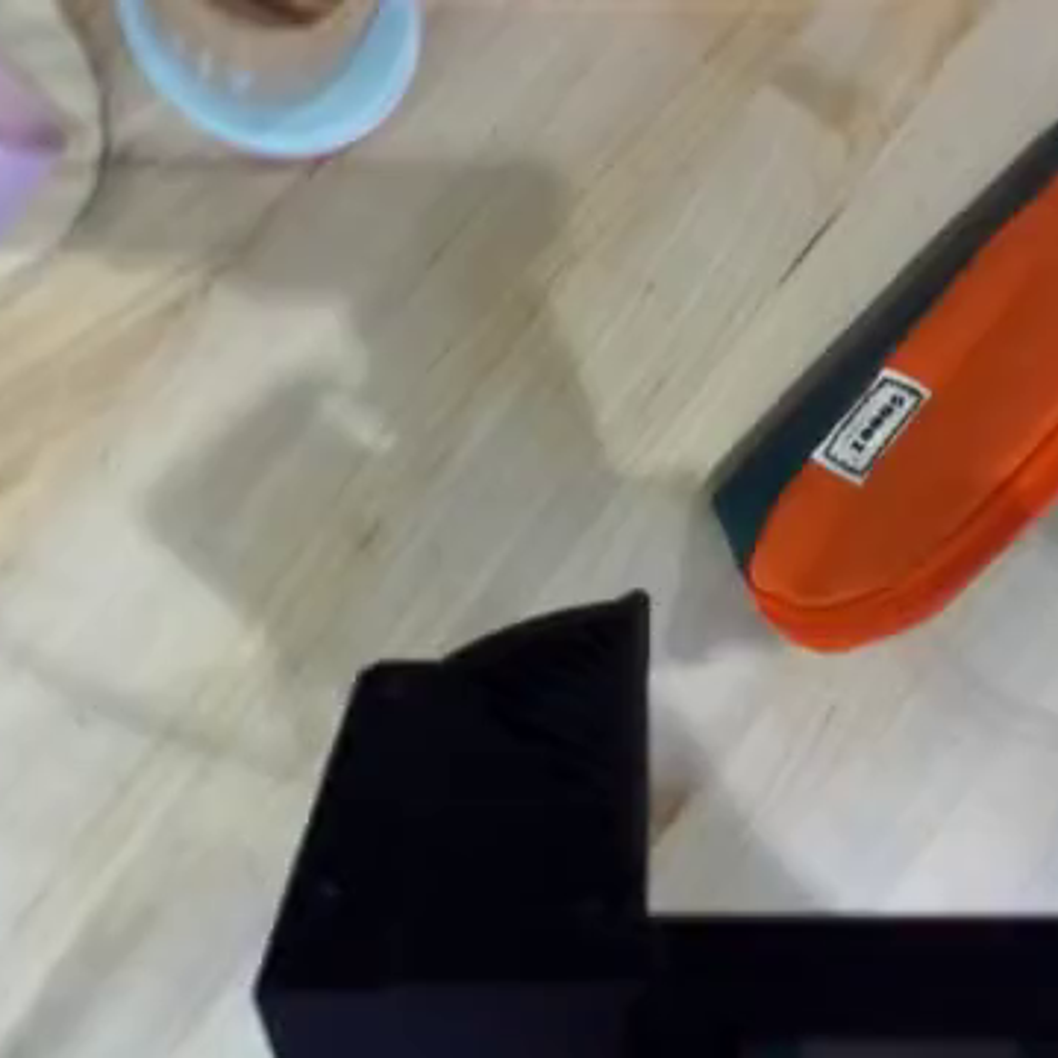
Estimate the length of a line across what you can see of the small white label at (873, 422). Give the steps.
Physical span ≈ 3.7 cm
Opposite edges: (835, 472), (909, 377)
Span in the image = √((909 - 835)² + (472 - 377)²) = 120 px
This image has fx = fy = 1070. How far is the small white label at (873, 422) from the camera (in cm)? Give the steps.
Depth = focal length · physical span / span in the image = 1070 · 3.7 / 120 = 33.0 cm
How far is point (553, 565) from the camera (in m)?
0.357
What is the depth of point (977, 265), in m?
0.335
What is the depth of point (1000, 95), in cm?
37.7
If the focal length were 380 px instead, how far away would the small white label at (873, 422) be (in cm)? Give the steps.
Depth = focal length · physical span / span in the image = 380 · 3.7 / 120 = 11.7 cm
